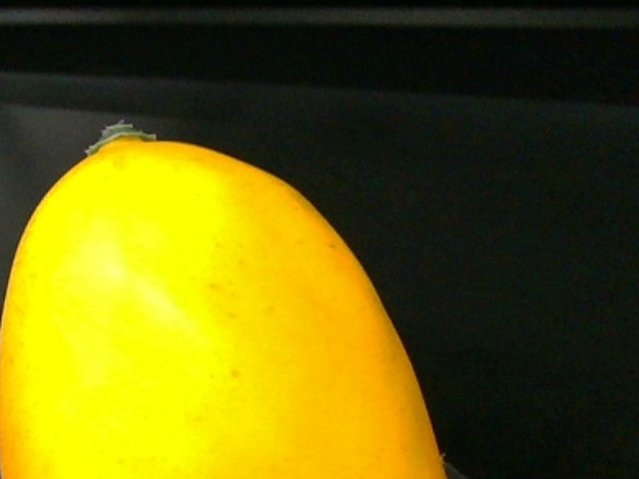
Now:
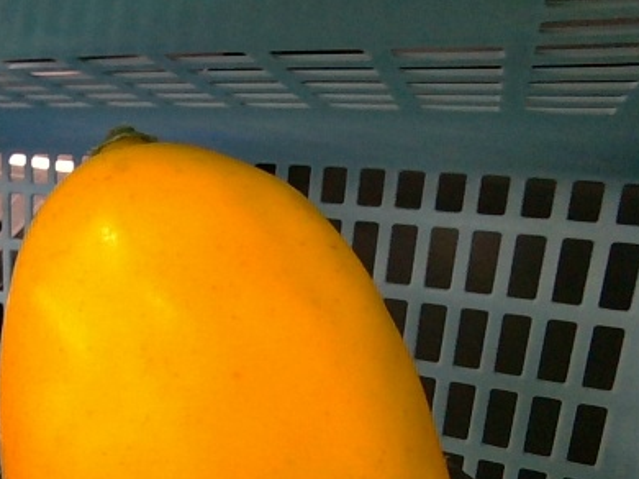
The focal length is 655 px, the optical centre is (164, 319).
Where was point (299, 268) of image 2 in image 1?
moved
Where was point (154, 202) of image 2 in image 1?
moved
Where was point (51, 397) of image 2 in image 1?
moved
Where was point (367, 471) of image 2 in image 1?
moved
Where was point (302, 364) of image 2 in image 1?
moved
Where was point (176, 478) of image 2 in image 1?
moved
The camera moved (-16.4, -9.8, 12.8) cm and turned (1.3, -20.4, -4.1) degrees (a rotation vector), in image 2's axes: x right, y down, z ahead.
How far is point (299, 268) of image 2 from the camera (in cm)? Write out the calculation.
Same point in image 1: it moved, so can't triangulate
Depth by eye: about 7.1 cm
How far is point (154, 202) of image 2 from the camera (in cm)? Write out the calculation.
Same point in image 1: it moved, so can't triangulate
Depth by eye: about 7.1 cm
